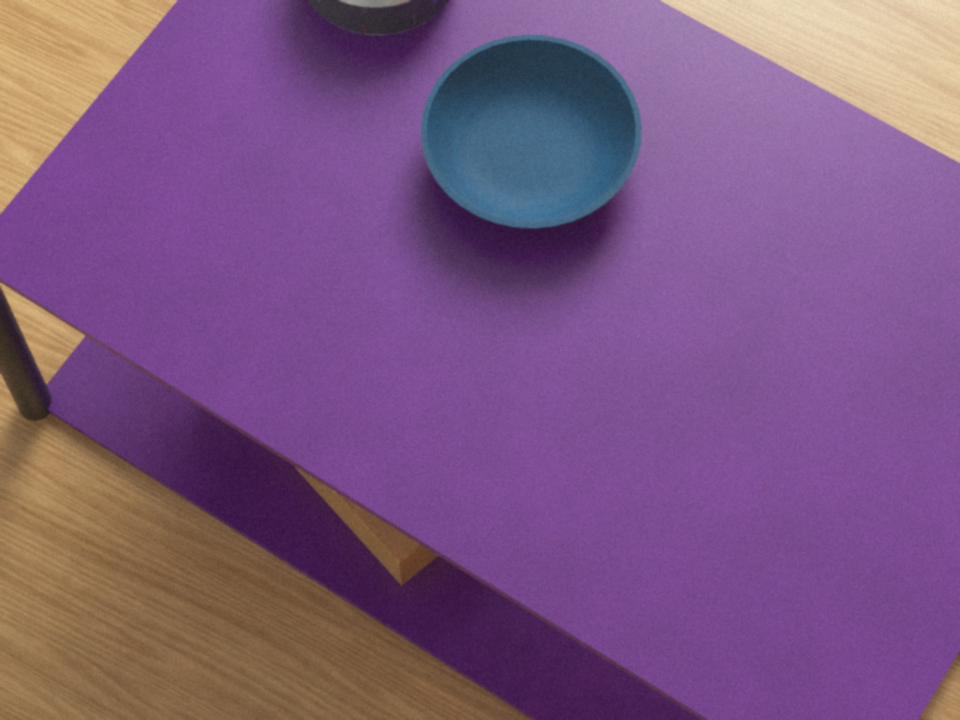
3D dist the bowl at [531, 131] to the spot at pixel [15, 390] = 0.33 metres
3D dist the spot at pixel [814, 59] to the spot at pixel [434, 338] = 0.40 metres
3D dist the spot at pixel [217, 514] to the spot at pixel [404, 428] = 0.22 metres
